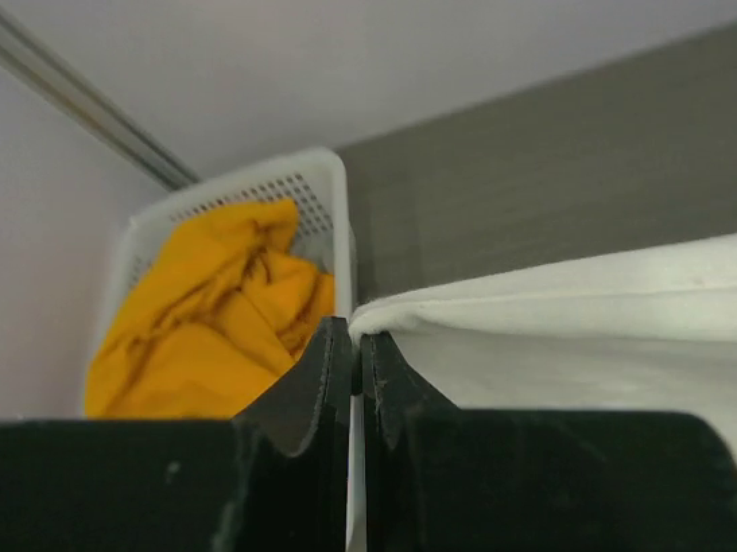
[request] Which one's nearer, the point at (54, 82) or the point at (155, 117)?
[reply] the point at (54, 82)
[request] Does the camera see the point at (431, 257) from a shorter distance than the point at (264, 467)? Yes or no?
[reply] no
[request] I wonder if the point at (507, 193) is further away from the camera than the point at (410, 378). Yes or no?
[reply] yes
[request] The point at (264, 467) to the point at (54, 82), how far in centimetres? A rough figure will do.
[reply] 57 centimeters
